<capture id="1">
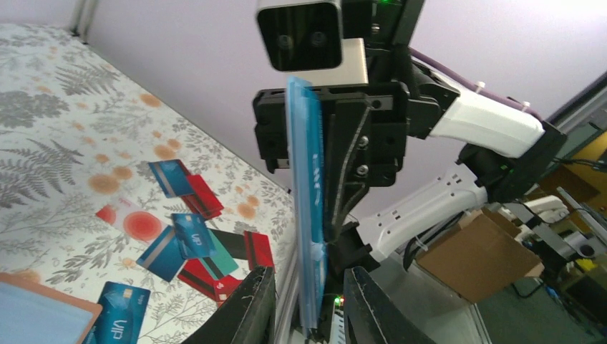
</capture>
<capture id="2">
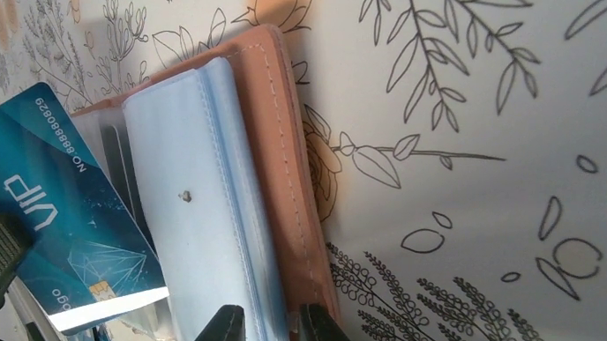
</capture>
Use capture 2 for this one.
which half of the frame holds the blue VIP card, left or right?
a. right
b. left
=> b
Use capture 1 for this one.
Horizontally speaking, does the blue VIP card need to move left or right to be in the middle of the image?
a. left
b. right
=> b
